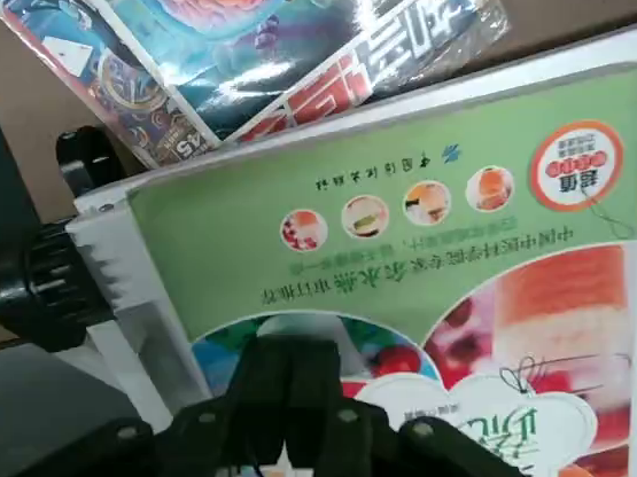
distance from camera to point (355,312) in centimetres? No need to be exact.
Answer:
17 cm
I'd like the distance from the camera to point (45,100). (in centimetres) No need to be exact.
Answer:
26 cm
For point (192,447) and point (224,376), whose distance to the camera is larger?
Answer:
point (224,376)
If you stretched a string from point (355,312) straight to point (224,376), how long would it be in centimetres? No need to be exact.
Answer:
6 cm
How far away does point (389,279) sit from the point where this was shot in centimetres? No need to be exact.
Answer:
16 cm
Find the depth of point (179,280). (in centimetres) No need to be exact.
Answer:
16 cm
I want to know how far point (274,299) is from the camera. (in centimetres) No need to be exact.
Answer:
16 cm
